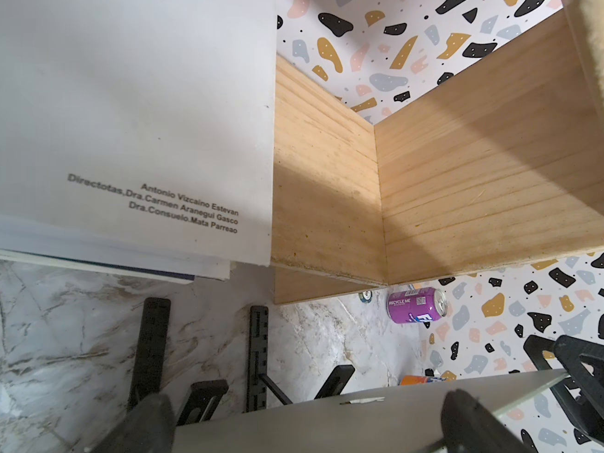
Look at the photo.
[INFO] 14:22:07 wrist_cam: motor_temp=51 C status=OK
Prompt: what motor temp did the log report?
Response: 51 C

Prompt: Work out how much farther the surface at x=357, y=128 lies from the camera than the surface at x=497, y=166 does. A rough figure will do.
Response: approximately 98 mm

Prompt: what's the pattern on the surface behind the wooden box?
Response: It's a terrazzo-style print with scattered black, mustard, grey and pink chips on white.

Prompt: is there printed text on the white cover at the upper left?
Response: Yes, there are a few lines of dark printed text near its lower edge.

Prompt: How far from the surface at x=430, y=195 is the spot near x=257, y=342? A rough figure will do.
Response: approximately 298 mm

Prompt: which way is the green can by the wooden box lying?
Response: The can near the box is purple, not green, and it's lying on its side.

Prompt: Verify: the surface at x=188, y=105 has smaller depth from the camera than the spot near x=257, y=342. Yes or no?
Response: yes

